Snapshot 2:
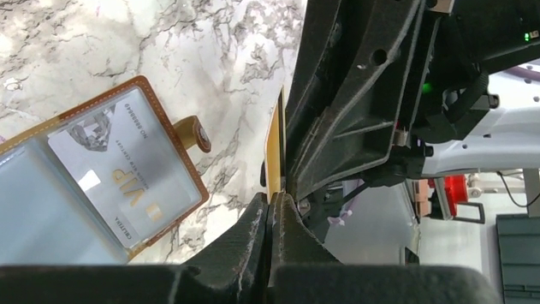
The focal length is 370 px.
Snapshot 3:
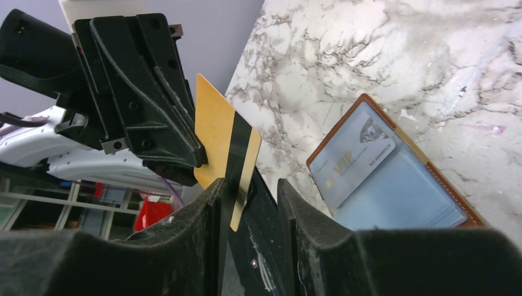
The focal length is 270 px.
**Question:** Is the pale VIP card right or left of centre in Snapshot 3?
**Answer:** right

